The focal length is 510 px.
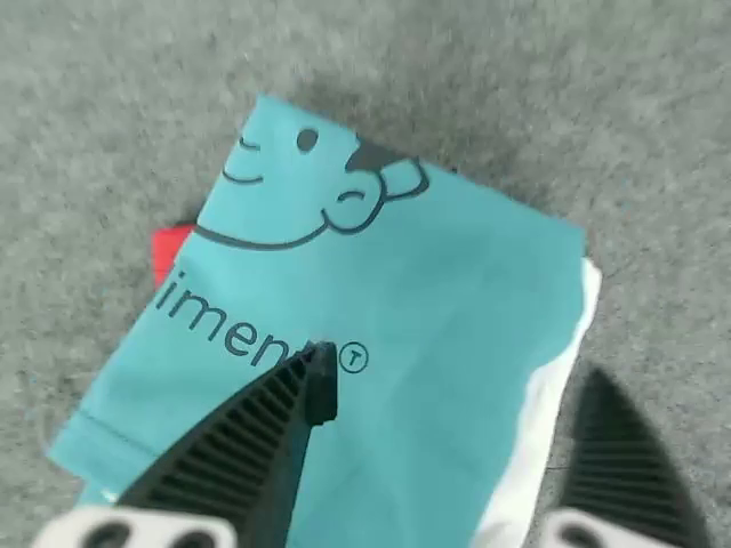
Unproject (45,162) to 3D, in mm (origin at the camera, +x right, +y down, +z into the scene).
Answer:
(-176, -60, 275)

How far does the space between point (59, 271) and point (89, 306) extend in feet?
0.080

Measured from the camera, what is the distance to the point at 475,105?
0.292 meters

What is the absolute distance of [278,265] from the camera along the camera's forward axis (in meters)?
0.194

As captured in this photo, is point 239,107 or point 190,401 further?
point 239,107

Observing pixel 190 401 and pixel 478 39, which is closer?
pixel 190 401

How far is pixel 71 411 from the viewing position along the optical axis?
260mm

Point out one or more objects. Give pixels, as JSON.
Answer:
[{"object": "teal shirt", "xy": [434, 287]}]

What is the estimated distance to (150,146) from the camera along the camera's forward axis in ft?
0.914

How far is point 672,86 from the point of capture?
0.986ft

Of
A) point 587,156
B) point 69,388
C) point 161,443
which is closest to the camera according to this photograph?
point 161,443

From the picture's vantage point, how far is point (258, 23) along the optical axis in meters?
0.291

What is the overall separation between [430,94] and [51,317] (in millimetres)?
234

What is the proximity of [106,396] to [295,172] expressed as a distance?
107mm

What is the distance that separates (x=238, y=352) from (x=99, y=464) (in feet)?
0.197

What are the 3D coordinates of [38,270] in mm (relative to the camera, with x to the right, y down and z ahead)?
(-175, -2, 268)

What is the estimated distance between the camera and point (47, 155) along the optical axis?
0.903ft

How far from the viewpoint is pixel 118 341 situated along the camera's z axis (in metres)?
0.265
